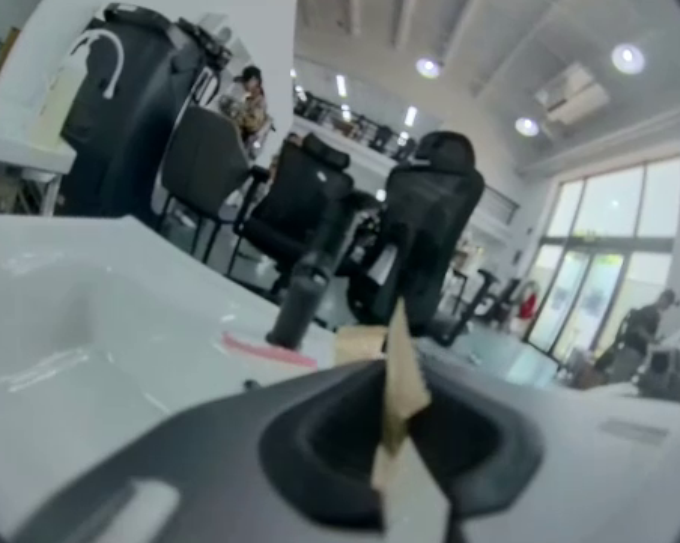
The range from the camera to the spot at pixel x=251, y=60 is 209.8 cm.
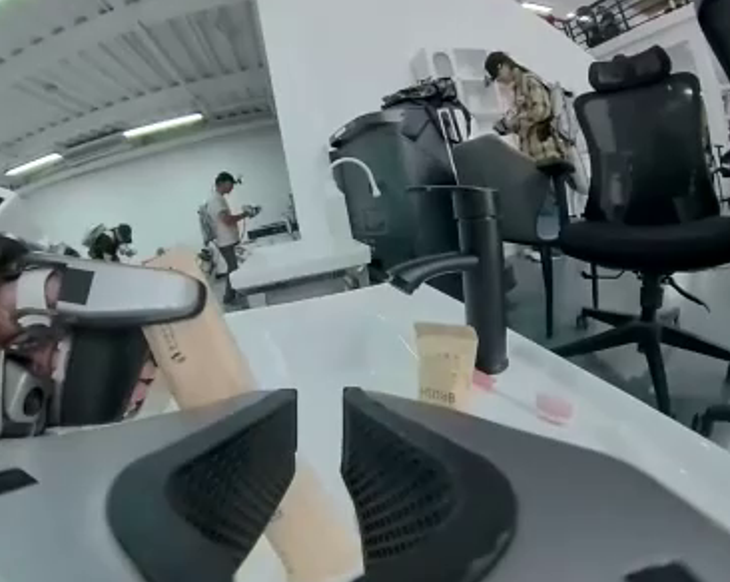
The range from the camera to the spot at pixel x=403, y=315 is 48.8 cm.
